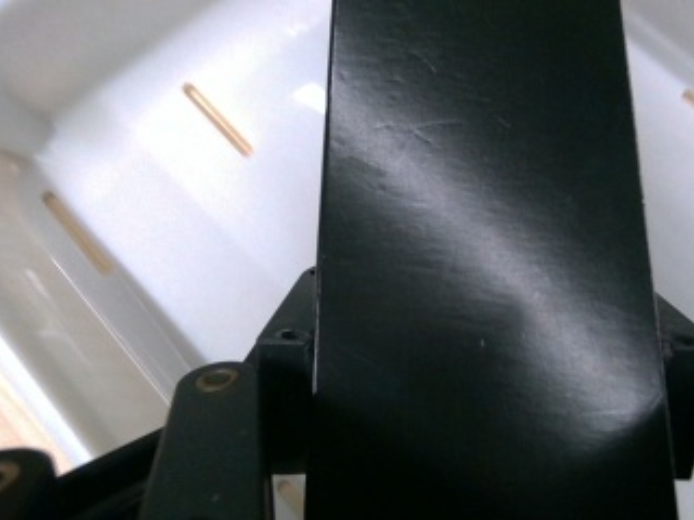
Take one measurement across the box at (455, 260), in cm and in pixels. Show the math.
True size ≈ 5.1 cm
Opposite edges: (317, 260), (649, 260)
Apparent size = 649 - 317 = 332 px
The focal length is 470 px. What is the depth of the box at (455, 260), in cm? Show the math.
Distance = focal length * true size / apparent size = 470 * 5.1 / 332 = 7.2 cm
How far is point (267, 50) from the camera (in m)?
0.159
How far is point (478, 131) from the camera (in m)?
0.076
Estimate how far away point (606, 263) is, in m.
0.072
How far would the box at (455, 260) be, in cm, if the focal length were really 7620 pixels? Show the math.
Distance = focal length * true size / apparent size = 7620 * 5.1 / 332 = 117.1 cm
